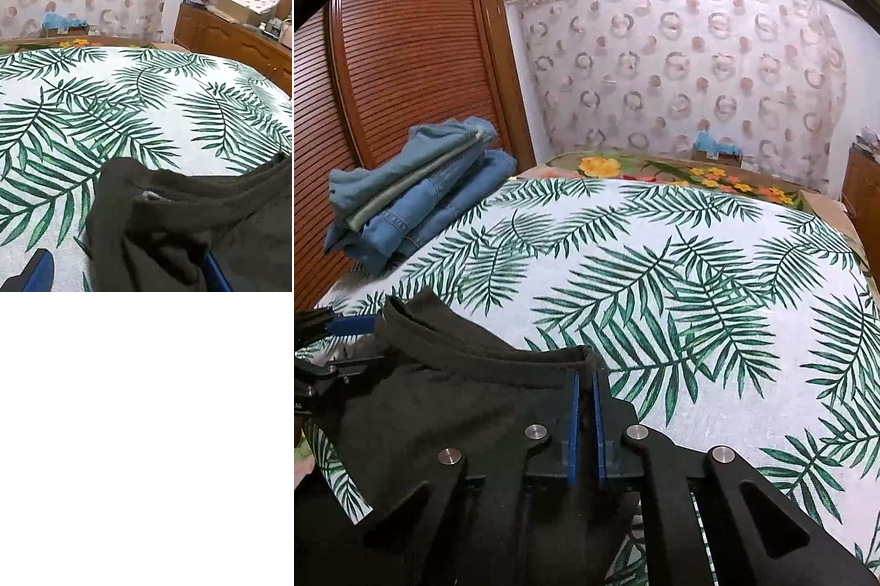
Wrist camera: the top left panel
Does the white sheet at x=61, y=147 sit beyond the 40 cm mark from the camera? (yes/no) No.
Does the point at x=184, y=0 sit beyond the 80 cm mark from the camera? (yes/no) Yes.
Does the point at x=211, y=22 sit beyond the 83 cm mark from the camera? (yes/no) Yes.
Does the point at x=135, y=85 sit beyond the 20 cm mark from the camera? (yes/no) Yes.
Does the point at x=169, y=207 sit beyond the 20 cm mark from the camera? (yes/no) No.
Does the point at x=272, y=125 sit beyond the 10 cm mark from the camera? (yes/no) Yes.
